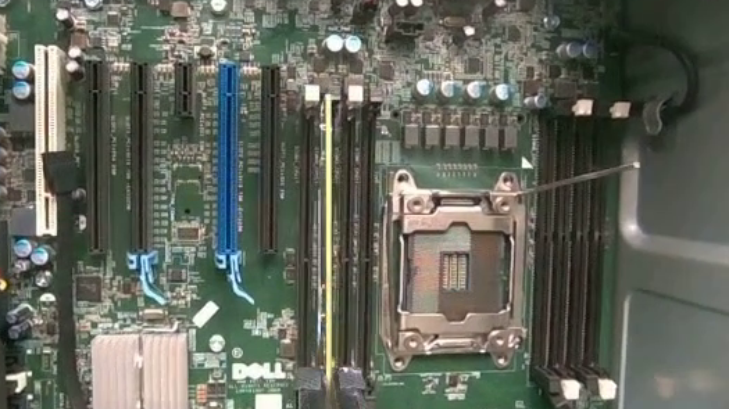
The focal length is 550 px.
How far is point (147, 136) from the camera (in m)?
0.253
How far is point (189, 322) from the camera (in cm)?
26.9
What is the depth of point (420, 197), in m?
0.272
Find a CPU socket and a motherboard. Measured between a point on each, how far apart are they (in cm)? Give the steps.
CPU socket: pixel (451, 250), depth ~ 27.9 cm
Motherboard: pixel (308, 160), depth ~ 26.8 cm
Difference in the image plane ~ 8.6 cm
Depth difference = 27.9 - 26.8 = 1.1 cm
Distance = sqrt(difference in the image plane**2 + depth difference**2) = sqrt(8.6**2 + 1.1**2) = 8.7 cm
